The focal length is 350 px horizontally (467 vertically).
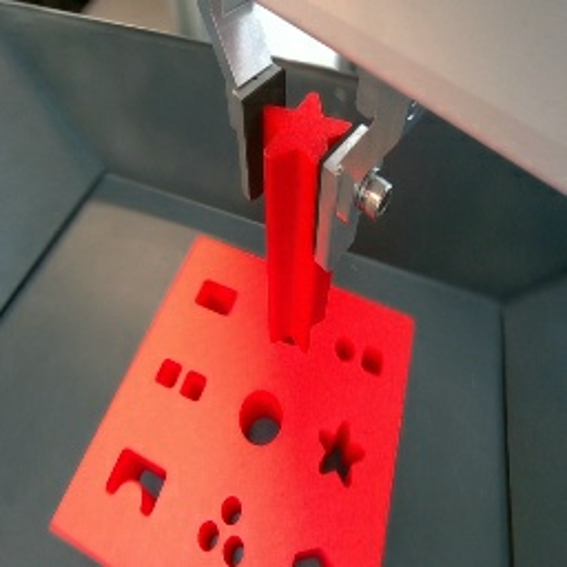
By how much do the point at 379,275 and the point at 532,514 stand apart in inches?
8.44

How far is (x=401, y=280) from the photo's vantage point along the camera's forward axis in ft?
1.326

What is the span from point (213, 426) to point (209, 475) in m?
0.028

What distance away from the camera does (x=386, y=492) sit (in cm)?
25.6

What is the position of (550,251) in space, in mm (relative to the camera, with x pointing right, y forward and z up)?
(268, 336, 24)

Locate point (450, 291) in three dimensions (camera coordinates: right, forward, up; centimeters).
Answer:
(20.0, 39.6, -0.7)

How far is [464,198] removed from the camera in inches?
13.52

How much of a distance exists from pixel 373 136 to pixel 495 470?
0.309 meters

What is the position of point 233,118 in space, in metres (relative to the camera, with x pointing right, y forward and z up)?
(-0.017, 0.132, 0.047)

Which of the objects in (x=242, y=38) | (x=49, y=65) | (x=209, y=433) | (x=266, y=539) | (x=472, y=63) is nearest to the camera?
(x=472, y=63)

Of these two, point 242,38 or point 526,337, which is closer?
point 242,38

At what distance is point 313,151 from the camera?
0.117 m

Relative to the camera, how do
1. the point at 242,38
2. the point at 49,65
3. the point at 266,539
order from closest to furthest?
1. the point at 242,38
2. the point at 266,539
3. the point at 49,65

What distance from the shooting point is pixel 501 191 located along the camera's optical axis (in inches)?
12.84

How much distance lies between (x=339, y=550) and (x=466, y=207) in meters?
0.269

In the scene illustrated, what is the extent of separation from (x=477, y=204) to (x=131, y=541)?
0.373 m

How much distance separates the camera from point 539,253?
342 mm

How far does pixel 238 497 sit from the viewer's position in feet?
0.838

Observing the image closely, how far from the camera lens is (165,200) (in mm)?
472

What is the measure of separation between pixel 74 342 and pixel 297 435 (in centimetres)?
25.9

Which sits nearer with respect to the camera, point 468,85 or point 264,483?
point 468,85

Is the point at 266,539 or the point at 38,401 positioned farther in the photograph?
the point at 38,401

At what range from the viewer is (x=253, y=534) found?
0.244 m
